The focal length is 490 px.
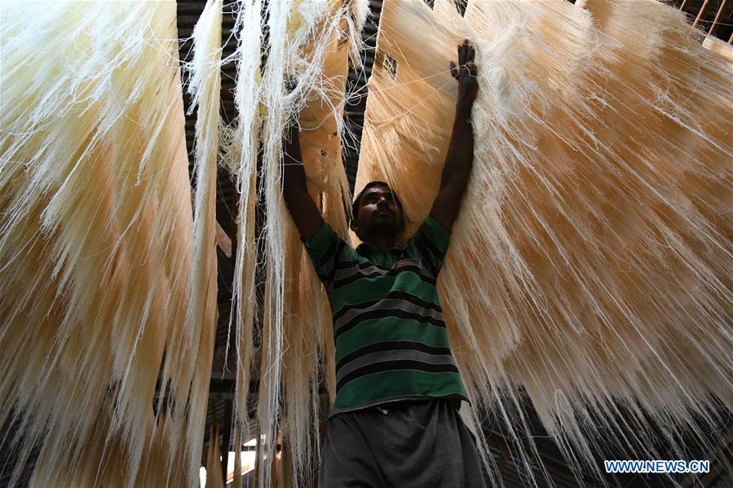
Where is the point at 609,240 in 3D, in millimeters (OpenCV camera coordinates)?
(546, -7, 1090)

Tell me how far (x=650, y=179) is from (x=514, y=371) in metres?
0.56

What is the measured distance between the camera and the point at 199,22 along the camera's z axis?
1001 mm

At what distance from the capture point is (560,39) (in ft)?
3.43

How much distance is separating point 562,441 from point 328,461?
0.70m

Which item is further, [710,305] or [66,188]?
[710,305]

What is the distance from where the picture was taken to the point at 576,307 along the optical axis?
1.14 metres

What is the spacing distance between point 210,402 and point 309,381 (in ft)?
4.98

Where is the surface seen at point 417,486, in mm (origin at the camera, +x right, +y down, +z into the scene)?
(86, 409, 816)

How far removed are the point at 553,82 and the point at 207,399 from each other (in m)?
1.02

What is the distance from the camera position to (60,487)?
3.39 ft

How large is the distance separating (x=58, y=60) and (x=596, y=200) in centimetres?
110

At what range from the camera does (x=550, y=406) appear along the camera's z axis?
1.22m

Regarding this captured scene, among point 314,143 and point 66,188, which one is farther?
point 314,143

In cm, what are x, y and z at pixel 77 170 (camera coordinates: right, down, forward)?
(-51, -13, 86)

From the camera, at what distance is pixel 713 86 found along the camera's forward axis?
1039 millimetres

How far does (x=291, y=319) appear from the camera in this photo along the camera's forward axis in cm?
114

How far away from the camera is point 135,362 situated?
0.99 m

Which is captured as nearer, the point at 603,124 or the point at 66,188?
the point at 66,188

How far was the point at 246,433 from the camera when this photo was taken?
1139mm

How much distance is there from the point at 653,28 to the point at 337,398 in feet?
3.33
